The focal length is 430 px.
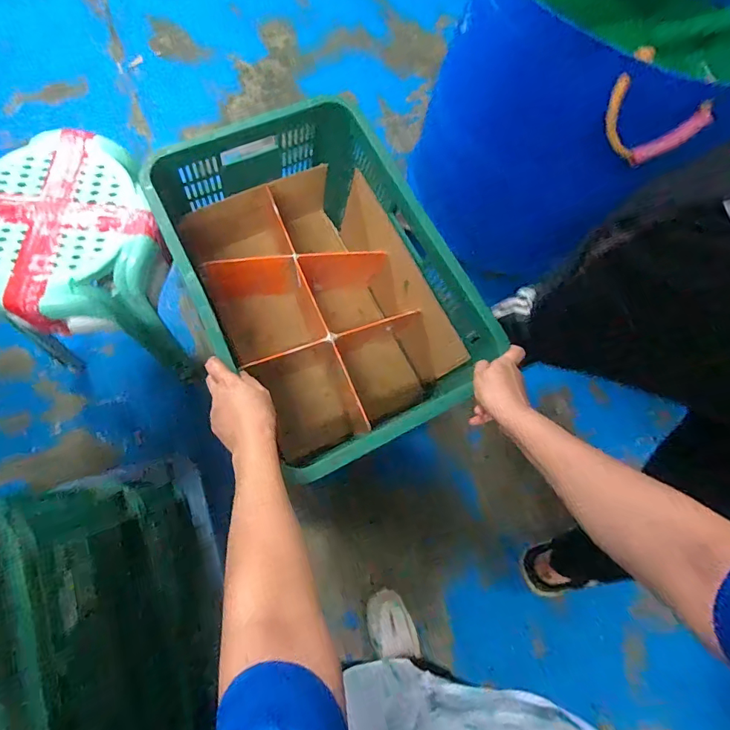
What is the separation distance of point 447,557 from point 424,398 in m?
0.48

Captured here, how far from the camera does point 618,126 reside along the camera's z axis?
700 millimetres

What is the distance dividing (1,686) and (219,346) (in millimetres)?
351

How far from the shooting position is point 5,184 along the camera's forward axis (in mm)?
600

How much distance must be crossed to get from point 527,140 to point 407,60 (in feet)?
3.59

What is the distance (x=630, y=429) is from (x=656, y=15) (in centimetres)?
94.3

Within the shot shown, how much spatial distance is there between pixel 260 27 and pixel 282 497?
1602 mm

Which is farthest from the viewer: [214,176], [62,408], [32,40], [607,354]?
[32,40]

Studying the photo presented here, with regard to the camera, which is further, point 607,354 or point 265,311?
point 265,311

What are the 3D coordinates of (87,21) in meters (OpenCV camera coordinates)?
(-0.934, -1.156, 1.246)

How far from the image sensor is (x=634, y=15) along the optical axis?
0.96 meters

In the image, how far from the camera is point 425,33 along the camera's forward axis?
155.0 centimetres

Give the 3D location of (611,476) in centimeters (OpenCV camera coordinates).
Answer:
(20.9, 9.2, 41.3)

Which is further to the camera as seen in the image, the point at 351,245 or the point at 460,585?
the point at 460,585

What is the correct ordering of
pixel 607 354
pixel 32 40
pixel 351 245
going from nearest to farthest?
pixel 607 354 < pixel 351 245 < pixel 32 40

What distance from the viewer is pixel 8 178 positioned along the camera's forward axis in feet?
1.98

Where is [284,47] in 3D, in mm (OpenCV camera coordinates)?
(-280, -1093, 1358)

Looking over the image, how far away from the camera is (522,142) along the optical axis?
2.890 ft

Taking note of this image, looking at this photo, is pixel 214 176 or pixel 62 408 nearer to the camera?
pixel 214 176

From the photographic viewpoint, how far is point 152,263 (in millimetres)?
673

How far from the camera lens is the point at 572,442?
1.454 ft

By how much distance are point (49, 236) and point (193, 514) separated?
0.56m

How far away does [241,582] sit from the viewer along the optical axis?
324 mm
